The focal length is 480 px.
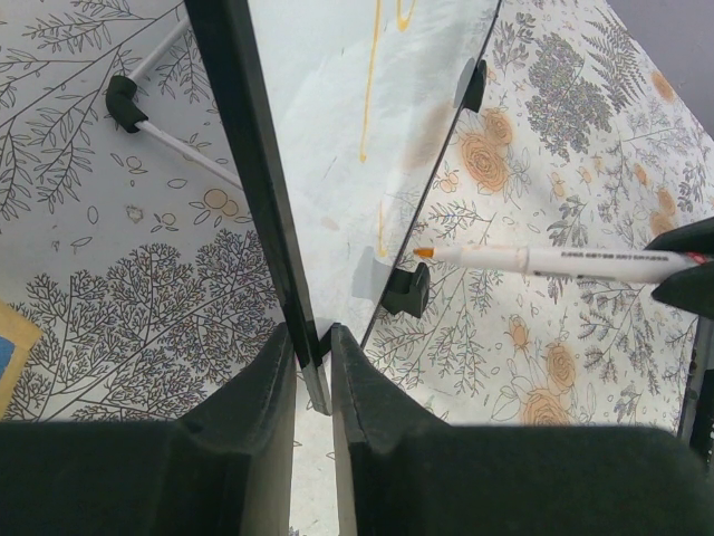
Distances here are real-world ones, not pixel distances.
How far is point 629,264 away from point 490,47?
11.59 inches

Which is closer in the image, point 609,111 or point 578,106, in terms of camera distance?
point 578,106

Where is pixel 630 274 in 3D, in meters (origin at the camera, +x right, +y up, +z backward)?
(0.084, -0.002, -0.152)

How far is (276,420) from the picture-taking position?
7.7 centimetres

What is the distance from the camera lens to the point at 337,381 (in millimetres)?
104

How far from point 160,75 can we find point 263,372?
0.584 feet

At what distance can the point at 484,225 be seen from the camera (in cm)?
31.2

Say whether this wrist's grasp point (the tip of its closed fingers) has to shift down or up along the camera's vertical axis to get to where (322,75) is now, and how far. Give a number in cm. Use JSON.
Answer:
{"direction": "up", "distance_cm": 5.2}

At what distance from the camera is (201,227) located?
0.205 metres

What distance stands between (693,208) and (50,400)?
56.6 centimetres

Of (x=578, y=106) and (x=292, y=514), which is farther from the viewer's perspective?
(x=578, y=106)

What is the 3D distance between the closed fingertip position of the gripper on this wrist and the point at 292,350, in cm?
2.9

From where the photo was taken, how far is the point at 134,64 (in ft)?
0.698

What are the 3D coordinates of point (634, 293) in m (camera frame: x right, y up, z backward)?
(0.213, -0.020, -0.383)

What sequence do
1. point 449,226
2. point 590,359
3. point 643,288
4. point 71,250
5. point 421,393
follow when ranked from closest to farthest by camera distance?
1. point 71,250
2. point 421,393
3. point 449,226
4. point 590,359
5. point 643,288

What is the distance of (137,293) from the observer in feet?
0.596

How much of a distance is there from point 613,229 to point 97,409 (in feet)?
1.271

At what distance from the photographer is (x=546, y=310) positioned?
1.040ft

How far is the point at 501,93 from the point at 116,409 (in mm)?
341

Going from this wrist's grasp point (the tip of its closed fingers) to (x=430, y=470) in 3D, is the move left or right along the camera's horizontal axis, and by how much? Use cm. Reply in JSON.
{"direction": "right", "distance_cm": 1.8}

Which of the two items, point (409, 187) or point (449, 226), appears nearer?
point (409, 187)

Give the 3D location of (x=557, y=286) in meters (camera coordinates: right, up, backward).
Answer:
(0.134, -0.013, -0.332)

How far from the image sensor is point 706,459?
1.167 feet

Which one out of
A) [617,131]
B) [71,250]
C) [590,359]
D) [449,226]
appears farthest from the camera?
[617,131]

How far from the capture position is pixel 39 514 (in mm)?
28

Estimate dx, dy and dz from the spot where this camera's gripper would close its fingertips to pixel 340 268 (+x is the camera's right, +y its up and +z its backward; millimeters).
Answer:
(9, 20, 19)

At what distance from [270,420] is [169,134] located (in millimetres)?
175
